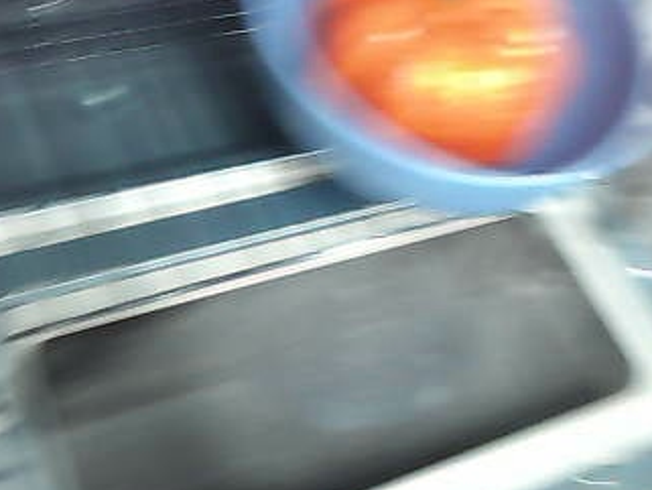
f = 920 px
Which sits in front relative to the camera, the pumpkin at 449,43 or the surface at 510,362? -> the pumpkin at 449,43
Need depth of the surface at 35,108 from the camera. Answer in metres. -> 0.387 metres
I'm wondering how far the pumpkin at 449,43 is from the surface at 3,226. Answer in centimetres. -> 16.5 centimetres
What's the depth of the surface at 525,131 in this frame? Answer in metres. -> 0.324 metres
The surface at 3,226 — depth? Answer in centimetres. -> 32.5 centimetres
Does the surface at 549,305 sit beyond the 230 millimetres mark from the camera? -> yes
